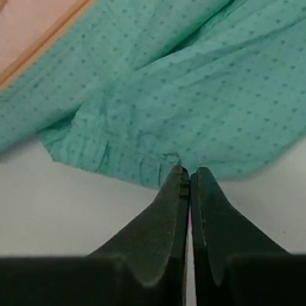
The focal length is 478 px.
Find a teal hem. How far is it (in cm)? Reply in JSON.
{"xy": [154, 149], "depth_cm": 24.6}
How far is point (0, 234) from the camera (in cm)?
29.3
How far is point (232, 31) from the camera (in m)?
0.238
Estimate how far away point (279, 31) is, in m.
0.234
